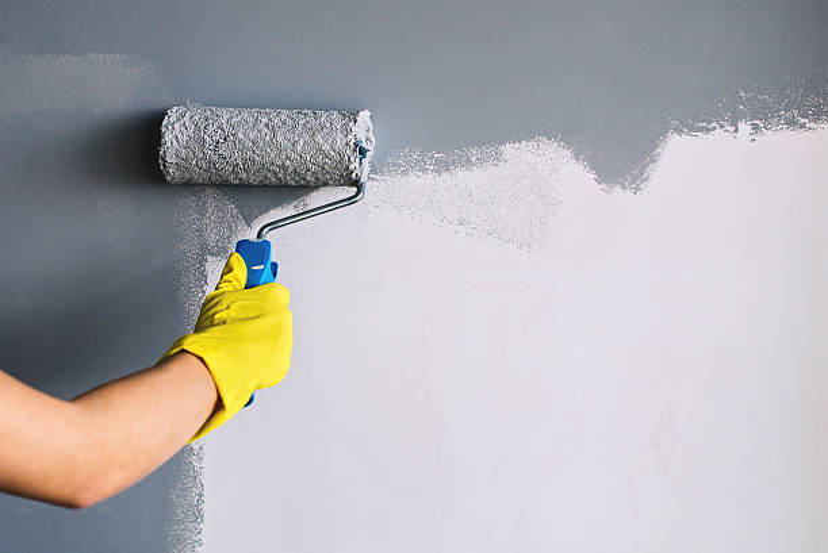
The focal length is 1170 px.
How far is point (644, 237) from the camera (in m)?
1.111
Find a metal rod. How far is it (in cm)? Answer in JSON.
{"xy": [313, 211], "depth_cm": 106.9}
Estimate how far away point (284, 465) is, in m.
1.133
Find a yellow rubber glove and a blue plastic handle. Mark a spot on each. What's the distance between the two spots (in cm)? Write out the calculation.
Yellow rubber glove: at (240, 340), depth ≈ 95.7 cm
Blue plastic handle: at (257, 269), depth ≈ 103.9 cm
Gap in the image plane ≈ 5.8 cm
Depth gap = 103.9 - 95.7 = 8.2 cm
Total distance = √(gap in the image plane² + depth gap²) = √(5.8² + 8.2²) = 10.0 cm
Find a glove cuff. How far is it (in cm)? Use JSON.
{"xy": [221, 384], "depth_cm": 89.0}
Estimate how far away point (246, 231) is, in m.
1.125
